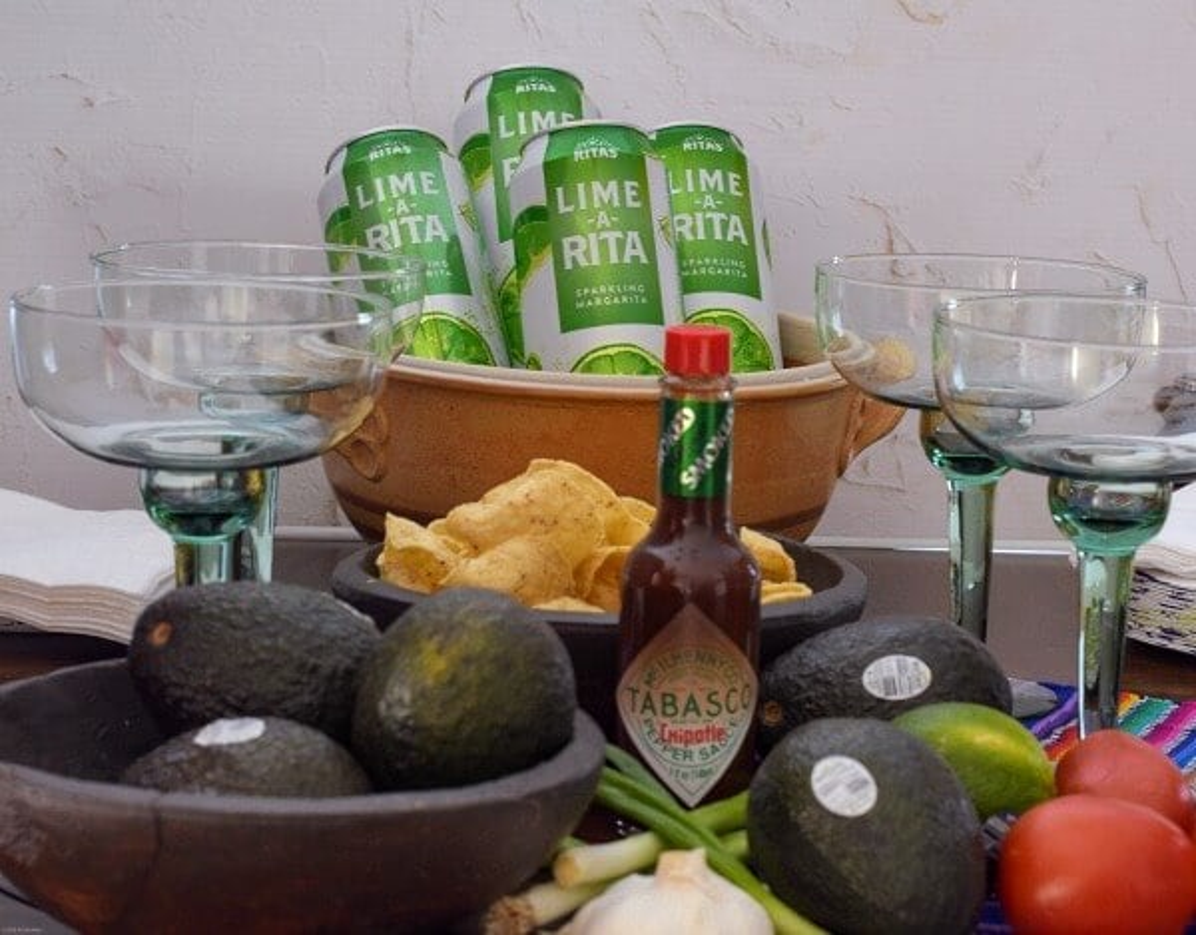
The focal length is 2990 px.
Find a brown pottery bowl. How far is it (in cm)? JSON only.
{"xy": [598, 435], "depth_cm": 135.4}
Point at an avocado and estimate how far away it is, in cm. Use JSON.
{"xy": [250, 654], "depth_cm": 95.4}
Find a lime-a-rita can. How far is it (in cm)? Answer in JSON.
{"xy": [501, 150], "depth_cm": 149.2}
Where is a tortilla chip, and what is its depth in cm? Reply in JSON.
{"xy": [533, 515], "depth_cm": 114.8}
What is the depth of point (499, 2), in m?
1.717
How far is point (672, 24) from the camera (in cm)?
172.3
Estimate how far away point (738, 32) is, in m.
1.727
